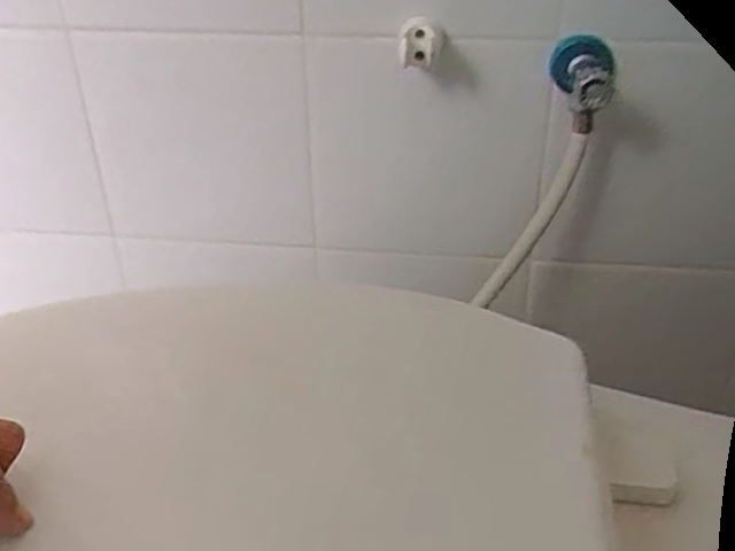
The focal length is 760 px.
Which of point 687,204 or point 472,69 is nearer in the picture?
point 472,69

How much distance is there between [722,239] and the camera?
0.730 m

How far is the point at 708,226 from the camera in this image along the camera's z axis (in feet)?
2.350

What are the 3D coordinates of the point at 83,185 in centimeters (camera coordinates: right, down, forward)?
(-27.6, -8.8, 74.2)

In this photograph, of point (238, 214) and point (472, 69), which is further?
point (238, 214)

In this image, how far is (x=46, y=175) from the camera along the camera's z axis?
742 mm

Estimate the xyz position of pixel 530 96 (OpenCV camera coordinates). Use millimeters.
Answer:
(137, -151, 644)

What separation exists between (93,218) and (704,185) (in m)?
0.576

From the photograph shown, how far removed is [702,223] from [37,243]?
0.655 metres

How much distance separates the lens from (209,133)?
81.1cm

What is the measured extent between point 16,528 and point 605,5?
65.8cm

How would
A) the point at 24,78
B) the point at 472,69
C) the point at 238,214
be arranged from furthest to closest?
the point at 238,214
the point at 24,78
the point at 472,69

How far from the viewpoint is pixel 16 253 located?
0.793 m

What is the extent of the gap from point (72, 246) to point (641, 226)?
22.12 inches

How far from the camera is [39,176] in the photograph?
2.440ft

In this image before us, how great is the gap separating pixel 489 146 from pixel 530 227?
0.113 m

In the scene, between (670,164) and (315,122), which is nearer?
(670,164)

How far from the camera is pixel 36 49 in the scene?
675mm

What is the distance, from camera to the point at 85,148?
72.1 cm

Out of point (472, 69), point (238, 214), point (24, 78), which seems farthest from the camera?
point (238, 214)

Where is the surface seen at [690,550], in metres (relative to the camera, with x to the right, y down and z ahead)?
(0.162, 0.138, 0.382)

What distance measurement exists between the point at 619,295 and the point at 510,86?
0.736 feet

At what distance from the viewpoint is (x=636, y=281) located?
70.5 cm
